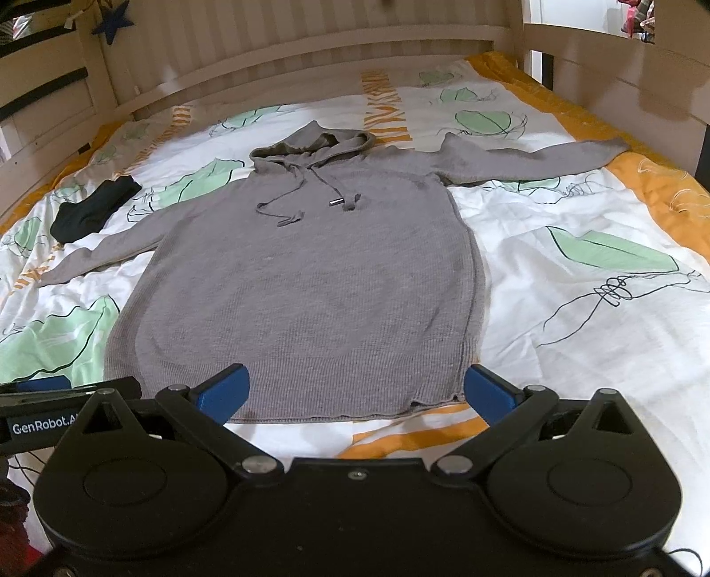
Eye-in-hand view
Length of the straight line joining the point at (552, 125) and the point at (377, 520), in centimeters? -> Just about 74.1 cm.
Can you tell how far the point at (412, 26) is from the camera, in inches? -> Close to 37.9 in.
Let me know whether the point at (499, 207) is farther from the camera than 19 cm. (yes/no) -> Yes.
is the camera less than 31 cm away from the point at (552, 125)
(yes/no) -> No.
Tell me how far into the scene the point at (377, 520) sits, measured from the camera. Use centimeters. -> That's 4.4 cm.
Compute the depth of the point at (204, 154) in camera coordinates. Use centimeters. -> Around 77.3 cm.
